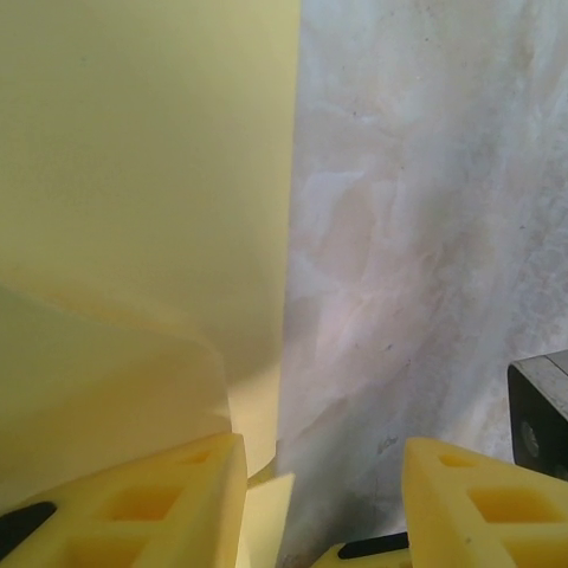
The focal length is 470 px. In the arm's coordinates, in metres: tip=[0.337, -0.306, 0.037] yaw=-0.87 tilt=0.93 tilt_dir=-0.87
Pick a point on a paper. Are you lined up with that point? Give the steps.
Paper: at (117, 178)
Going straight down, the gripper lands at: (252, 415)
Gap right in the picture ≈ -0.021 m
Gap up in the picture ≈ 0.057 m
Picture right, in the arm's axes = (cos(yaw), sin(yaw)) = (cos(-0.87), sin(-0.87)) = (0.645, -0.764)
Picture up, in the arm's axes = (-sin(yaw), cos(yaw)) = (0.764, 0.645)
Move = gap right · picture right + gap up · picture up = -0.021 · (0.645, -0.764) + 0.057 · (0.764, 0.645) = (0.030, 0.053) m
New position = tip + move = (0.337, -0.306) + (0.030, 0.053) = (0.367, -0.253) m
Length of the move = √(0.030² + 0.053²) = 0.061 m
Lined up (within 0.02 m)? 0.061 ≥ 0.02, so no
